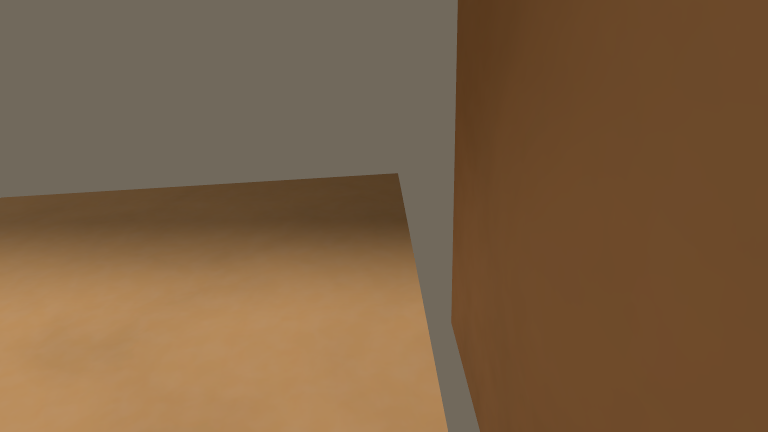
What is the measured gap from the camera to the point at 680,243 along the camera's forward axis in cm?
22.9

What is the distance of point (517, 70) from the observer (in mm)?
460

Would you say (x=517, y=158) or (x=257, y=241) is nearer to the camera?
(x=517, y=158)

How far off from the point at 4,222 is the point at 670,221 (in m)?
1.972

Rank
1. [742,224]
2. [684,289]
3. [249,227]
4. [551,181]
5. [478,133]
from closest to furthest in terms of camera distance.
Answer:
[742,224] < [684,289] < [551,181] < [478,133] < [249,227]

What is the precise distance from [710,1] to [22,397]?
1159mm

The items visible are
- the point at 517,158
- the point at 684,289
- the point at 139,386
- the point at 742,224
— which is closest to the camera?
the point at 742,224

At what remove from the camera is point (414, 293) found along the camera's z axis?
112.4 centimetres

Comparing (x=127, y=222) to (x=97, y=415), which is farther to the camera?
(x=127, y=222)

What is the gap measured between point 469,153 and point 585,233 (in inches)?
15.45

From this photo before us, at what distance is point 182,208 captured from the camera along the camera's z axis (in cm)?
162.6

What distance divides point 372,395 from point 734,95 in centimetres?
78.0

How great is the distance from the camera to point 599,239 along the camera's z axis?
313 millimetres

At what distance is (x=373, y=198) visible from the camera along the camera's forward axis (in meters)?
1.624

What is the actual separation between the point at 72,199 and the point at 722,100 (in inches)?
79.55

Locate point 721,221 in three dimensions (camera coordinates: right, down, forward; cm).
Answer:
(14.4, 0.2, 20.1)

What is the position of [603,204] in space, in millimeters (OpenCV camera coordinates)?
(142, -7, 304)

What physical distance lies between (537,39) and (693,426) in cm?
30.7

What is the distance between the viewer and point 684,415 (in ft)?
0.770

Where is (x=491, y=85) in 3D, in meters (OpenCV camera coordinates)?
(0.128, -0.155, 0.560)

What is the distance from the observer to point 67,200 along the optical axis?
173.9 centimetres

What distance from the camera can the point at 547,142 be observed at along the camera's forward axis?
1.293ft

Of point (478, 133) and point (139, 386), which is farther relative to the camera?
point (139, 386)
